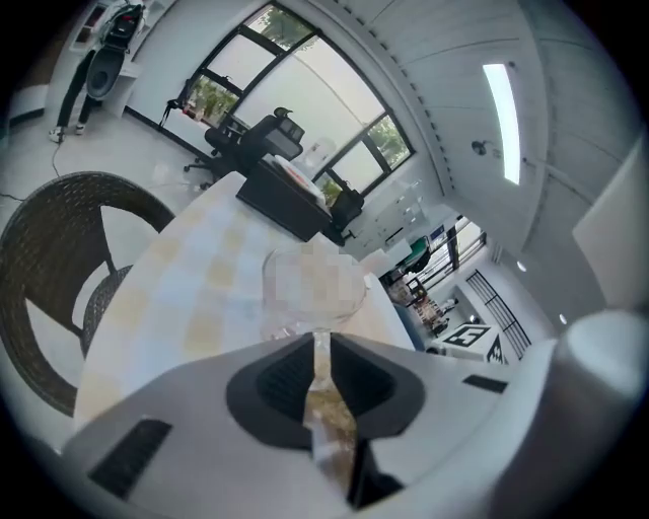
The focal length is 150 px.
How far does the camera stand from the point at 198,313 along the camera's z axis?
11.4 cm

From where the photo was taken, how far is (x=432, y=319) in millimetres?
3649

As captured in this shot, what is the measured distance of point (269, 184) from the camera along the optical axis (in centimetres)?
28.0

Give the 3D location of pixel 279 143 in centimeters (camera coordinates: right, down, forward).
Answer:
(-44.8, -122.4, 136.1)

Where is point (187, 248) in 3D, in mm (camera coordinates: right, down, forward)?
(-153, -11, 141)

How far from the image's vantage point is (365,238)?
2.559 metres

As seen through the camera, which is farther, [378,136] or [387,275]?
[387,275]

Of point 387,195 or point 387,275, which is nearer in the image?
point 387,195

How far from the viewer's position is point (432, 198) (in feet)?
8.643

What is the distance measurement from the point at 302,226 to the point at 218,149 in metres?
1.749

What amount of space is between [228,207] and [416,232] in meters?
3.386

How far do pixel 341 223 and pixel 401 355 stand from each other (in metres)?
2.575

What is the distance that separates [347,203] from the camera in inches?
94.78

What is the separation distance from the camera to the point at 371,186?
8.739 ft

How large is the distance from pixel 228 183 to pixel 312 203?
0.642 ft

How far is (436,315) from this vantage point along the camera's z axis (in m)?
3.620

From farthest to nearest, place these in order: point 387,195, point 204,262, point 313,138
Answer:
point 387,195 > point 313,138 > point 204,262
